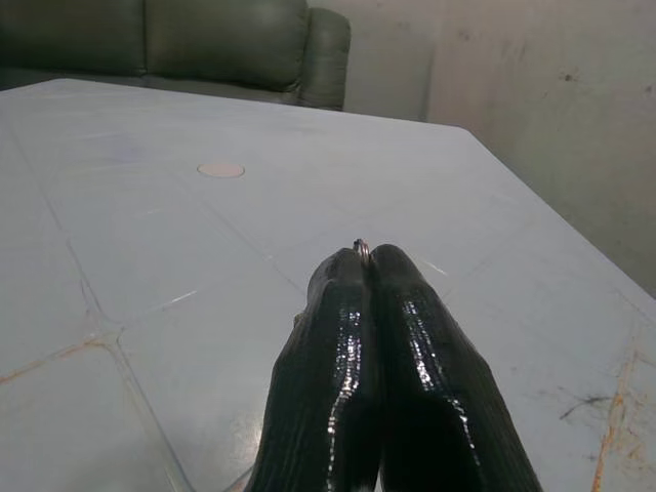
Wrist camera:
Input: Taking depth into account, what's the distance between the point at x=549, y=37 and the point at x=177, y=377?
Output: 103.2 cm
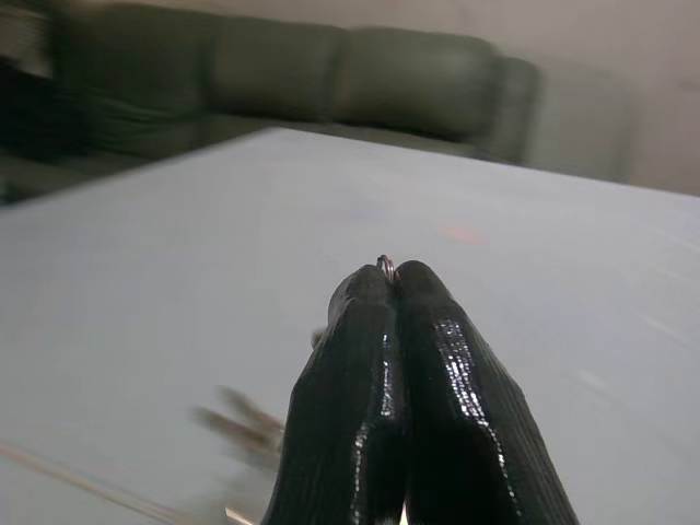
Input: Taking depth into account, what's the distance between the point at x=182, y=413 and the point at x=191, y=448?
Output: 2.1 cm
